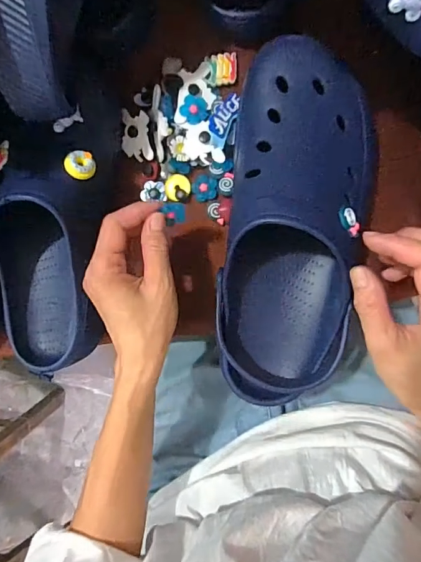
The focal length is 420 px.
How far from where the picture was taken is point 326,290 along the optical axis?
378mm

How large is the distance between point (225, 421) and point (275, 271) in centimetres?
21.0

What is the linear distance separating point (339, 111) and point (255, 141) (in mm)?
72

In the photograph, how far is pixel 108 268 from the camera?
12.08 inches

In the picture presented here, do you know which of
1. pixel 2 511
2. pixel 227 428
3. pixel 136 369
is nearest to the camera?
pixel 136 369

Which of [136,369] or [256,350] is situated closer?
[136,369]

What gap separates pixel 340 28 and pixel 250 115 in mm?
129

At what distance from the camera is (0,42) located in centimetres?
26.5

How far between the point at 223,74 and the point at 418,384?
0.308m

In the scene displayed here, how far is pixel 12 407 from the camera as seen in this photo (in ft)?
3.790

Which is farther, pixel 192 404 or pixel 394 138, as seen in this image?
pixel 192 404

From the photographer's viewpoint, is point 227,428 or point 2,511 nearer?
point 227,428

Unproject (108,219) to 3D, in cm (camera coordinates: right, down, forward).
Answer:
(-7.6, -4.6, 31.5)

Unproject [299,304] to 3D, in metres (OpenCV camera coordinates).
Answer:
(0.081, 0.021, 0.383)

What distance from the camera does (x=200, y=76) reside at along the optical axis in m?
0.386

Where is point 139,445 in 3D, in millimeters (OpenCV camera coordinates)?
(-58, 135, 347)

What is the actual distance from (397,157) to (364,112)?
0.256 ft

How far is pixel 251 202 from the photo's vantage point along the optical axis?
33.8 cm

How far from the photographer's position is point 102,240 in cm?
31.0

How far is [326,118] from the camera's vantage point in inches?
13.15

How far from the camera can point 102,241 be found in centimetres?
31.0

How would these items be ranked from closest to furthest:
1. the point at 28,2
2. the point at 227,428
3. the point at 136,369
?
the point at 28,2 → the point at 136,369 → the point at 227,428

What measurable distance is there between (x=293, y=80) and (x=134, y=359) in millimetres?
250
